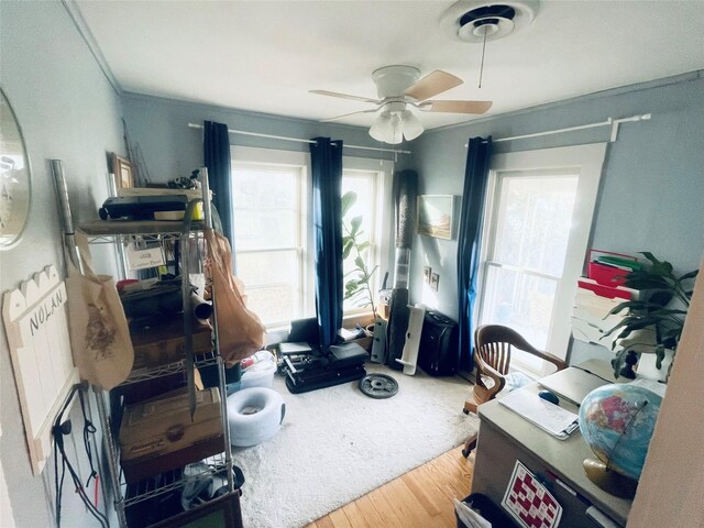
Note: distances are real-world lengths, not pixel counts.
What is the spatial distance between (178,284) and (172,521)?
91 centimetres

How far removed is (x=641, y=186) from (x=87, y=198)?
2.85 meters

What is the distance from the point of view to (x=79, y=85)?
4.02 ft

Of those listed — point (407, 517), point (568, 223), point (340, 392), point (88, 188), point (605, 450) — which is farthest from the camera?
point (340, 392)

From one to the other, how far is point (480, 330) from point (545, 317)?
70cm

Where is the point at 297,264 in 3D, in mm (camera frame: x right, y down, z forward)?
(-556, 6, 3166)

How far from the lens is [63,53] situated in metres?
1.06

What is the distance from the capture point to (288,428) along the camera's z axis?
229cm

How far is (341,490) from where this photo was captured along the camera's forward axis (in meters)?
1.82

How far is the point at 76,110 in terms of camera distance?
1159 mm

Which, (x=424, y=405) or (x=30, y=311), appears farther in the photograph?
(x=424, y=405)

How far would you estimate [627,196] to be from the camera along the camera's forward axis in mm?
1896

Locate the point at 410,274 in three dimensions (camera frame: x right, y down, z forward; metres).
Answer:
(0.69, 0.12, 3.63)

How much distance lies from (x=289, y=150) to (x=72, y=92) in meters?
1.80

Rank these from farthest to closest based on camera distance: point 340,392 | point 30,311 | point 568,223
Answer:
1. point 340,392
2. point 568,223
3. point 30,311

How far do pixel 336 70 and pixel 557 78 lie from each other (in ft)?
4.09

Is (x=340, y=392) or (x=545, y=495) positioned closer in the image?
(x=545, y=495)

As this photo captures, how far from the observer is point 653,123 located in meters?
1.76

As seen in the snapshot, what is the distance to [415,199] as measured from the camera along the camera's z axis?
11.0 ft

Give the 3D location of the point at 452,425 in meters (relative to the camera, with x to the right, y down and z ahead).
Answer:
(0.77, 1.23, 2.36)

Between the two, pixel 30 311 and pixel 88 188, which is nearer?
pixel 30 311

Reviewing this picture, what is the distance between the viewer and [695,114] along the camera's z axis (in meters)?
1.61

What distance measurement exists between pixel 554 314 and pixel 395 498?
5.57 feet
